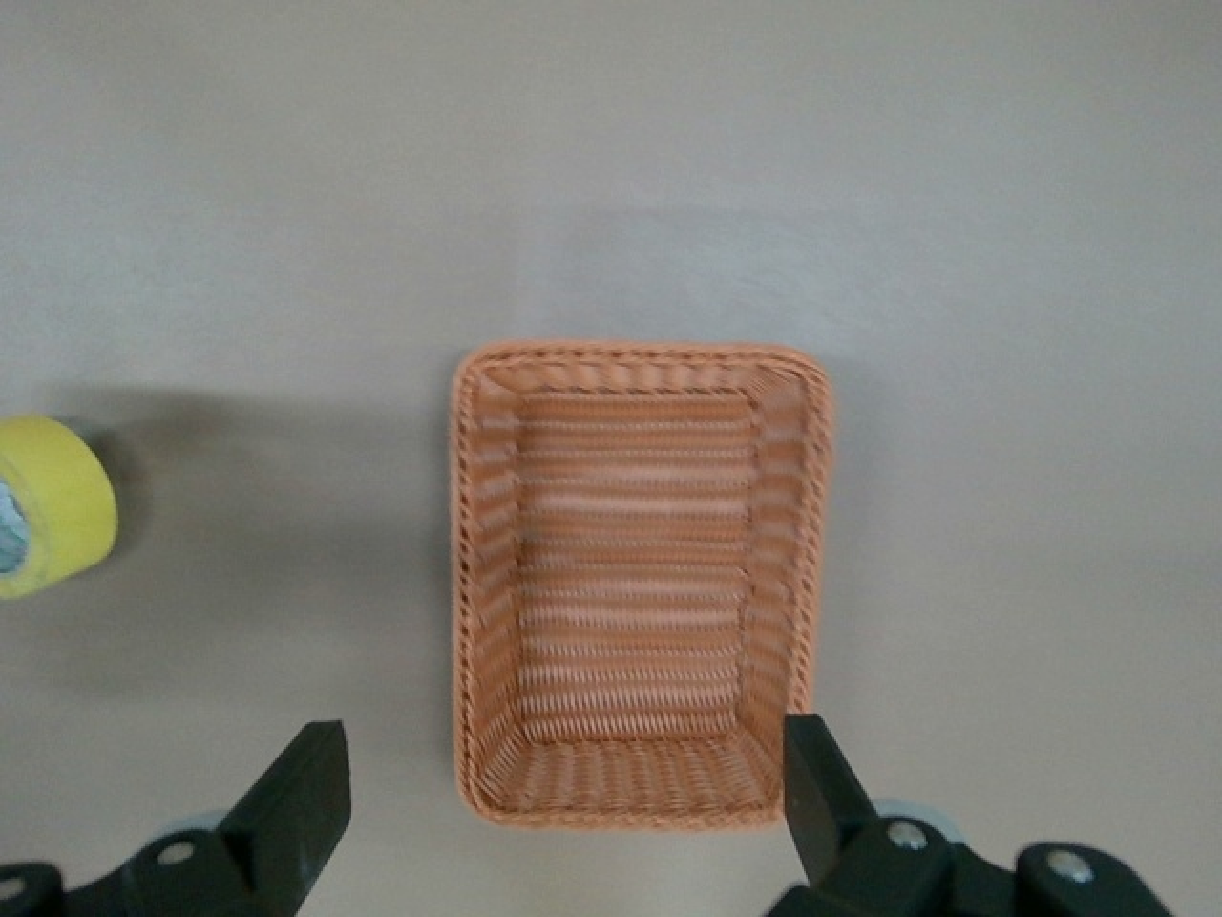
Query: Longest visible extent of the basket in cm? Format: JSON
Result: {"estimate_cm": 33.8}
Query: At what distance from the camera does the tape appear in cm? Format: JSON
Result: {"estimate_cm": 45.1}
Query: Judging by the image, how wide do you think the basket is in cm? Format: JSON
Result: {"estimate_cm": 24.1}
